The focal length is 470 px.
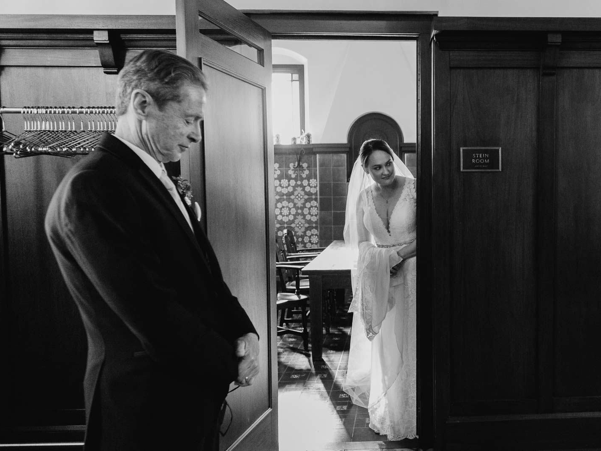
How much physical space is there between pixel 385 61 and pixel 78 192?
24.5 feet

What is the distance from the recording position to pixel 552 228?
9.26 feet

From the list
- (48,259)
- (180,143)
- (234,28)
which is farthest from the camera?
(48,259)

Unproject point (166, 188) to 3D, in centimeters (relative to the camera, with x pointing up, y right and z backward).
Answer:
(11, -40, -139)

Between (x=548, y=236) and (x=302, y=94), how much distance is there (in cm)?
602

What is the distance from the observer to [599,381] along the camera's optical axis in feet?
9.55

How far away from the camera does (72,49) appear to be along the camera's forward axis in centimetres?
274

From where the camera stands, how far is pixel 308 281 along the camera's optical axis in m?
5.16

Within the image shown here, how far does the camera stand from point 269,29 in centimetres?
277

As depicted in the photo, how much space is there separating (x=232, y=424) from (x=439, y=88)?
2.18 metres

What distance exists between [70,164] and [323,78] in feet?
19.1

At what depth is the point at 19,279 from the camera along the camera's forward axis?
9.15 ft

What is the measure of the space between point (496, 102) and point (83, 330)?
284 cm

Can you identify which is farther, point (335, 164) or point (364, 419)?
point (335, 164)

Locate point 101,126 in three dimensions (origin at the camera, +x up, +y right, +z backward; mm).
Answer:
(585, -1178, -2753)

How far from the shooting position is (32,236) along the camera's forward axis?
2.78 metres

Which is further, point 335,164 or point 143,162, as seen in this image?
point 335,164

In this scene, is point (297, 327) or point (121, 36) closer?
point (121, 36)

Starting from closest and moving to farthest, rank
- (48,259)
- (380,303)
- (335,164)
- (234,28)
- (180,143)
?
(180,143) → (234,28) → (48,259) → (380,303) → (335,164)

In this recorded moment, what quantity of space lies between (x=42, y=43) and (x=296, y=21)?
58.8 inches

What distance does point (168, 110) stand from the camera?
133 cm

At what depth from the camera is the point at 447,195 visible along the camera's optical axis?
277 cm

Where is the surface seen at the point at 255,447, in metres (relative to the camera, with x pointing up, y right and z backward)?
(-1.21, -0.25, -2.53)
